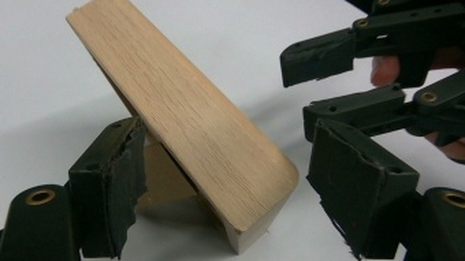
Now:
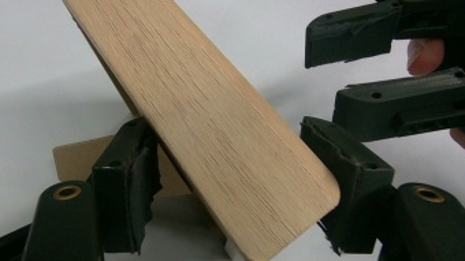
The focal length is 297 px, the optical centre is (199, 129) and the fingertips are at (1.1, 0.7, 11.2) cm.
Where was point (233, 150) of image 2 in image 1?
[221, 153]
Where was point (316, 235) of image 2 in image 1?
[315, 230]
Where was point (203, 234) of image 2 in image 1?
[209, 233]
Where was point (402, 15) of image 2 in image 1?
[358, 40]
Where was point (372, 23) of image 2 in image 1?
[333, 49]
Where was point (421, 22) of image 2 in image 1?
[377, 43]
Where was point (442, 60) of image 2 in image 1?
[399, 72]
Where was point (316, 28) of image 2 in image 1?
[288, 55]
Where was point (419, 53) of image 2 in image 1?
[378, 68]
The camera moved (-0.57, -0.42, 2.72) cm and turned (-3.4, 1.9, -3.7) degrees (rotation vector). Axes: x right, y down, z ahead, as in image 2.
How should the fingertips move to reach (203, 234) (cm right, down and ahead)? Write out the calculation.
Match in image 1: (209, 233)
Lens distortion: small
Corrected for the turn = (209, 233) rotated by (3.4, -1.9, 3.7) degrees = (193, 214)
Disparity in y = 214 - 234 = -20 px
Pixels from centre = 214 - 129 = 85 px
Depth = (focal length * move down - pixels from centre * move ahead) / disparity = (297 * (-0.42) - 85 * 2.72) / (-20) = (-124.74 - 231.2) / (-20) = -355.94 / (-20) = 17.8 cm
Right of the camera = (x - centre x) * depth / focal length = (203 - 199) * 17.8 / 297 = 0.2 cm
Down from the camera = (y - centre y) * depth / focal length = (234 - 129) * 17.8 / 297 = 6.3 cm
Offset = (right, down, depth) - fingertips = (0.2, 6.3, 17.8) - (1.1, 0.7, 11.2) = (-0.9, 5.6, 6.6) cm
Is that point where the fingertips would close? no
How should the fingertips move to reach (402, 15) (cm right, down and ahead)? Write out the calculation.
Match in image 1: (358, 40)
Lens distortion: small
Corrected for the turn = (358, 40) rotated by (3.4, -1.9, 3.7) degrees = (354, 32)
Disparity in x = 354 - 402 = -48 px
Pixels from centre = 354 - 199 = 155 px
Depth = (focal length * move right - pixels from centre * move ahead) / disparity = (297 * (-0.57) - 155 * 2.72) / (-48) = (-169.29 - 421.6) / (-48) = -590.89 / (-48) = 12.3 cm
Right of the camera = (x - centre x) * depth / focal length = (402 - 199) * 12.3 / 297 = 8.4 cm
Down from the camera = (y - centre y) * depth / focal length = (15 - 129) * 12.3 / 297 = -4.7 cm
Offset = (right, down, depth) - fingertips = (8.4, -4.7, 12.3) - (1.1, 0.7, 11.2) = (7.3, -5.4, 1.1) cm
Is that point where the fingertips would close? no
